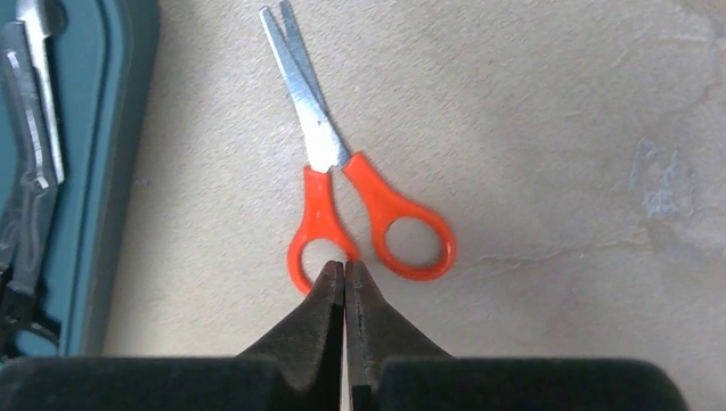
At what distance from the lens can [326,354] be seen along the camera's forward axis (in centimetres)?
8.0

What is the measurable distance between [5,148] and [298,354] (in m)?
0.132

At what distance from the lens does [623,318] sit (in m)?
0.158

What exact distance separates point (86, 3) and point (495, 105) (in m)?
0.112

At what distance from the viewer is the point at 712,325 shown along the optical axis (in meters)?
0.156

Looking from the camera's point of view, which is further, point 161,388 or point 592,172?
point 592,172

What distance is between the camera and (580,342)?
0.163 m

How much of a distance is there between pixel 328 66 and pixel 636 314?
0.122 meters

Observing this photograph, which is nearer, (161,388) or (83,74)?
(161,388)

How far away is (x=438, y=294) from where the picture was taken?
0.161 metres

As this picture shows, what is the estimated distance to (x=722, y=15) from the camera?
11.9cm

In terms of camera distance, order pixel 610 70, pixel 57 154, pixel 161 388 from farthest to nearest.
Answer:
pixel 57 154 → pixel 610 70 → pixel 161 388

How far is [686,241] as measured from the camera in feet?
0.474

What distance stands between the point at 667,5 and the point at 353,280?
0.099 metres

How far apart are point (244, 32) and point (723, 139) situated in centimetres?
12.8

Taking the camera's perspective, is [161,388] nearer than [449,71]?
Yes

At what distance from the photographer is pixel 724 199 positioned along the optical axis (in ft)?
0.453

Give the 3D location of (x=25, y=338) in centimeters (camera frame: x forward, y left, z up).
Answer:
(18.6, 13.1, -5.2)

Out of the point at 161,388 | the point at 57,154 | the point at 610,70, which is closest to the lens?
the point at 161,388

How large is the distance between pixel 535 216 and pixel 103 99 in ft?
0.387

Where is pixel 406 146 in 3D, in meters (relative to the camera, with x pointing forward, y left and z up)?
(0.140, -0.012, 0.017)

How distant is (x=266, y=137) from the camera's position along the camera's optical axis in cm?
14.3

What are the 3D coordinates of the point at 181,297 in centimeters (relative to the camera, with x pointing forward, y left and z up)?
(17.2, 6.4, -3.3)
